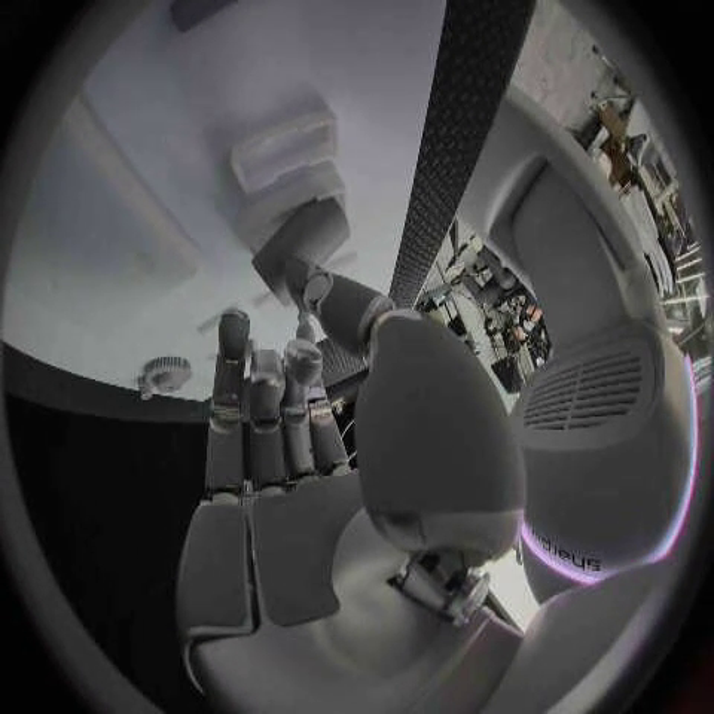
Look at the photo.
### For point x=493, y=177 and point x=441, y=295, whose distance to the camera is larger? Answer in a sentence.
Point x=441, y=295, it's more distant.

### Give me the direct distance from point x=281, y=326 to point x=441, y=295. Answer in a sentence.
It comes to 1.303 meters.

### Camera-to-point x=271, y=207 range? Answer in a sentence.
It's roughly 0.112 meters from the lens.

### From the camera, how far is point x=237, y=217? Answer in a sentence.
That's 0.106 meters.

### Straight-line distance, point x=323, y=222 to point x=271, y=207? Tell me briefly.
~0.039 meters

### Point x=323, y=222 vs point x=281, y=326: is the first one farther from the camera? (Y/N)
N

### Tell me how far into the scene point x=424, y=155 sits, measured from the camera. Answer in a sentence.
Point x=424, y=155 sits about 0.122 meters away.

### What's the distance between point x=493, y=177 and point x=424, y=155? Tell me briefly.
About 0.172 meters apart.

